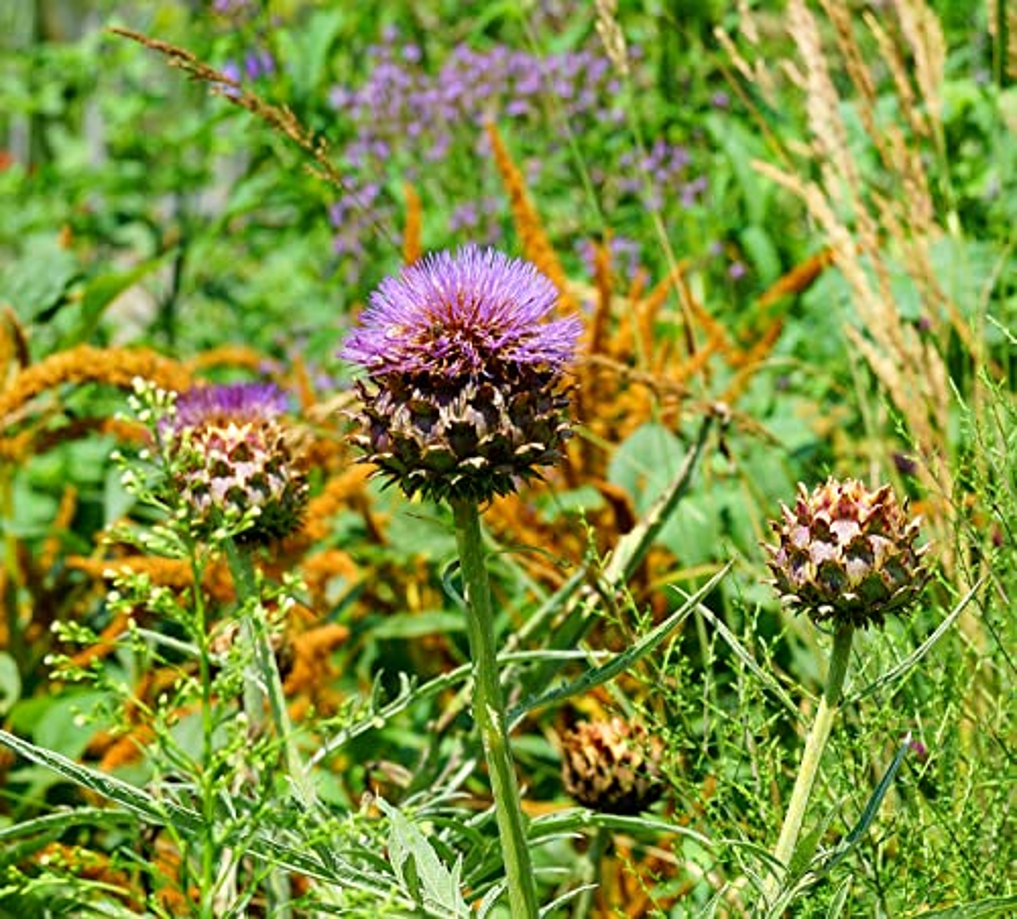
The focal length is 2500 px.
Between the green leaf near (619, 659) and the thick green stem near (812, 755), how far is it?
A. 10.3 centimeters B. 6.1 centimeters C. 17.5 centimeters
A
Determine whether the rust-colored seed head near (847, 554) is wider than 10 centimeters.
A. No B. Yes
A
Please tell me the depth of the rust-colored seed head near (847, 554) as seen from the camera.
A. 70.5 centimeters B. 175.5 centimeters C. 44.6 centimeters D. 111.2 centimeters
D
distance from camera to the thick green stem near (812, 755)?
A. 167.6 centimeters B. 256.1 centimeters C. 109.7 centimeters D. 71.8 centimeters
C
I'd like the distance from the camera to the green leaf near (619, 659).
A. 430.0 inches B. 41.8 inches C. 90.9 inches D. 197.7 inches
B
